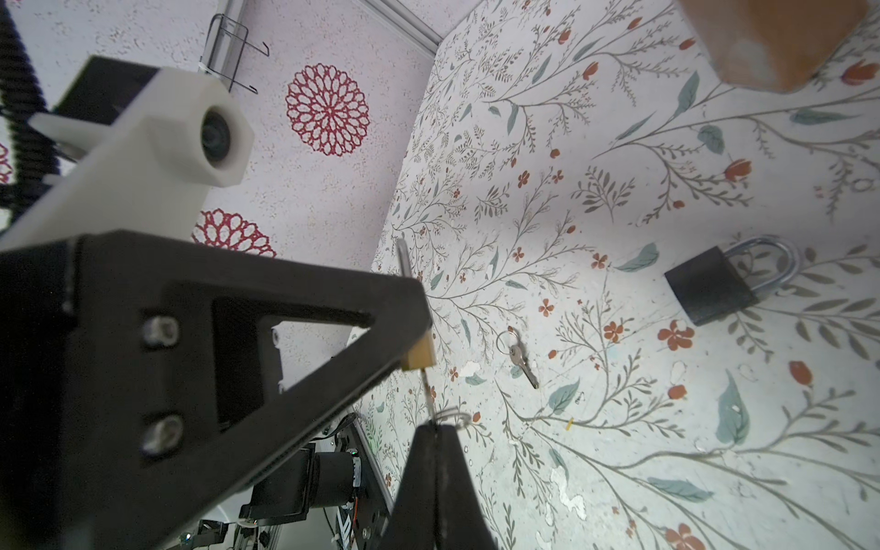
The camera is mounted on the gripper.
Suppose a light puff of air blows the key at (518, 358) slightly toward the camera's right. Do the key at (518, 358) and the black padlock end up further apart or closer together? closer together
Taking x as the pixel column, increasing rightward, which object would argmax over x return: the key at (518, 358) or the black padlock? the black padlock
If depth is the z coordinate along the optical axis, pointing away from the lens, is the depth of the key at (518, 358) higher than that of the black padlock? yes
